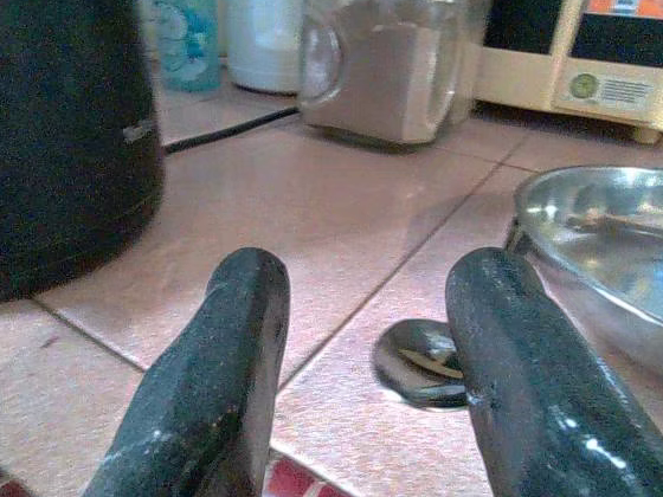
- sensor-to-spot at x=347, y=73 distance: 33.2 centimeters
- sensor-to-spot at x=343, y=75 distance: 33.4 centimeters
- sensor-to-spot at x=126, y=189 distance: 20.3 centimeters
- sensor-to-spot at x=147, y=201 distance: 22.0 centimeters
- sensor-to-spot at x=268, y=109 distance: 43.4 centimeters
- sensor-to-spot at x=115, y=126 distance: 18.9 centimeters
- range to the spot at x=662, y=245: 24.1 centimeters
